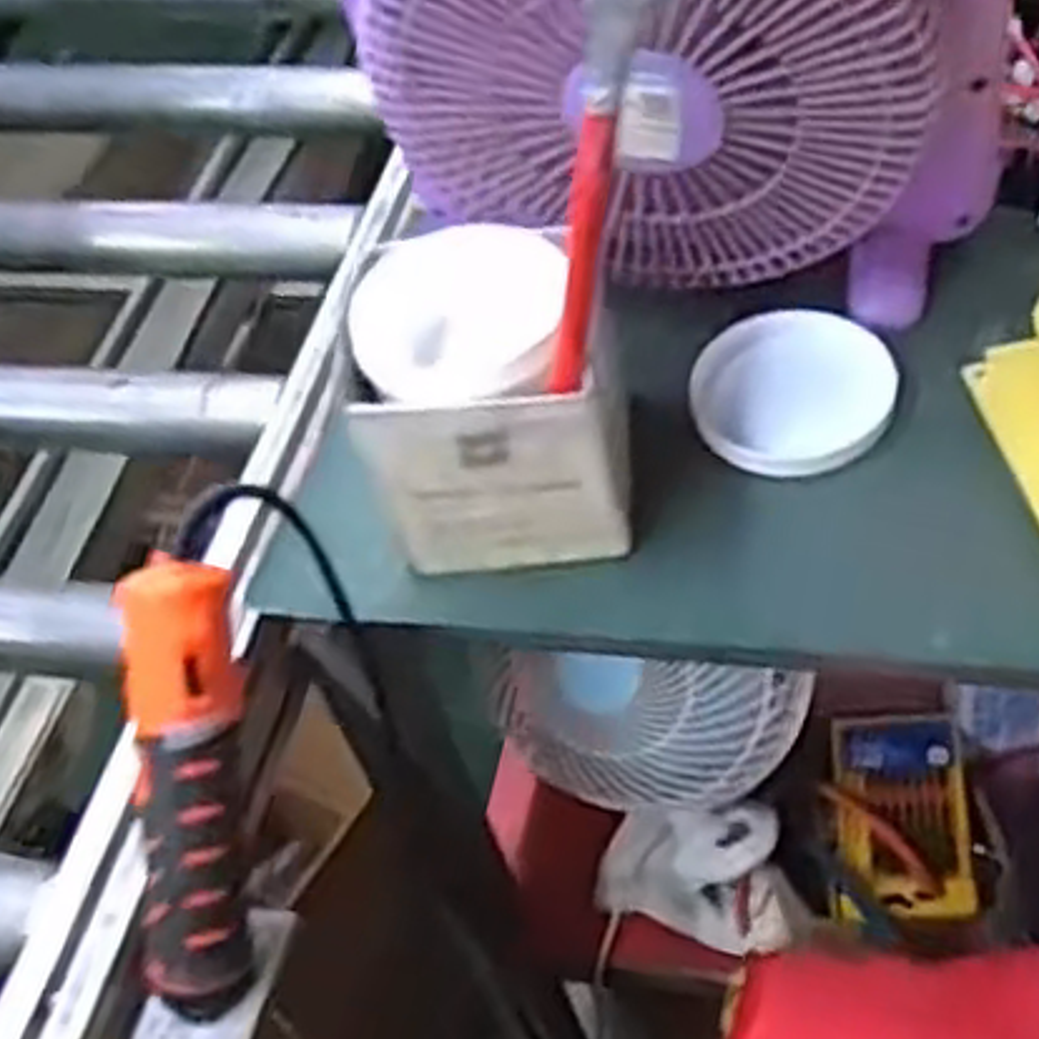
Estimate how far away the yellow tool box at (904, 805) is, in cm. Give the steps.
Opposite edges: (892, 715), (915, 923)
Real span across the line of sight ~ 13.9 cm
Span in the image = sqrt((915 - 892)**2 + (923 - 715)**2) = 209 px
Focal length ~ 1480 px
Depth = focal length * real span / span in the image = 1480 * 13.9 / 209 = 98.4 cm
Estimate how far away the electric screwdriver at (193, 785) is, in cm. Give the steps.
Opposite edges: (172, 556), (206, 1020)
Real span across the line of sight ~ 18.7 cm
Span in the image = sqrt((206 - 172)**2 + (1020 - 556)**2) = 465 px
Depth = focal length * real span / span in the image = 1480 * 18.7 / 465 = 59.5 cm
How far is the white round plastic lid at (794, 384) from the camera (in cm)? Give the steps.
Opposite edges: (687, 393), (899, 393)
Real span across the line of sight ~ 10.6 cm
Span in the image = 899 - 687 = 212 px
Depth = focal length * real span / span in the image = 1480 * 10.6 / 212 = 74.0 cm
